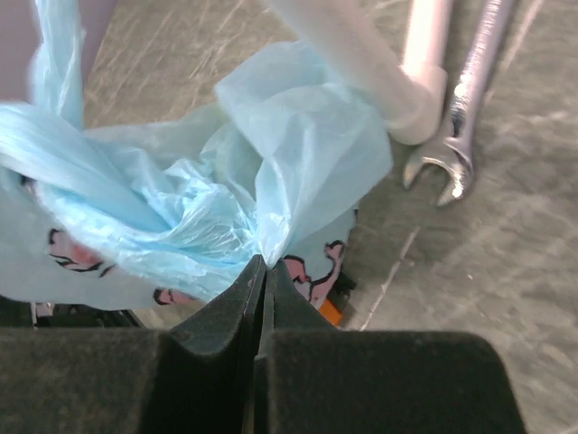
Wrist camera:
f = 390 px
closest to cam between the metal open-ended spanner seen at (452, 149) and pixel (105, 325)?
=> metal open-ended spanner seen at (452, 149)
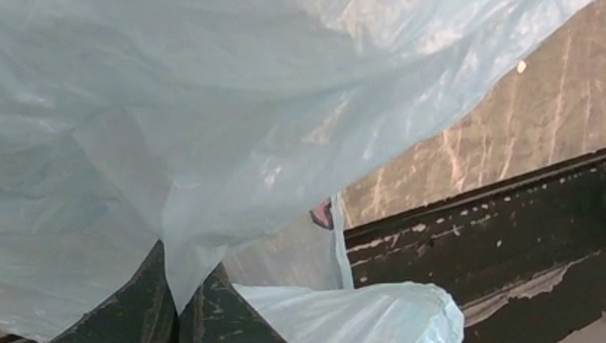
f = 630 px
closest to cam between pixel (570, 103) and pixel (362, 188)?
=> pixel (362, 188)
